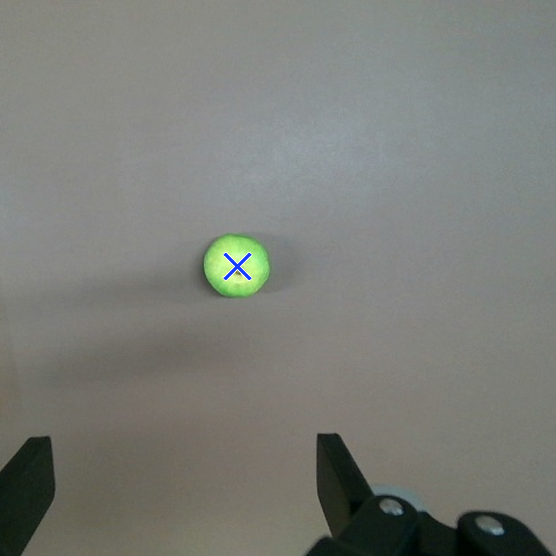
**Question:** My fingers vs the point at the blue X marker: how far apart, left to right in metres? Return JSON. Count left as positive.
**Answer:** {"left_m": -0.04}

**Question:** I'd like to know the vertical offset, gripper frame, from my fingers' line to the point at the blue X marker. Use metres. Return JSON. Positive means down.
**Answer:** {"down_m": -0.03}

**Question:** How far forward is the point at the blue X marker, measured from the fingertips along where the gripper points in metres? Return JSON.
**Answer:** {"value_m": 0.35}

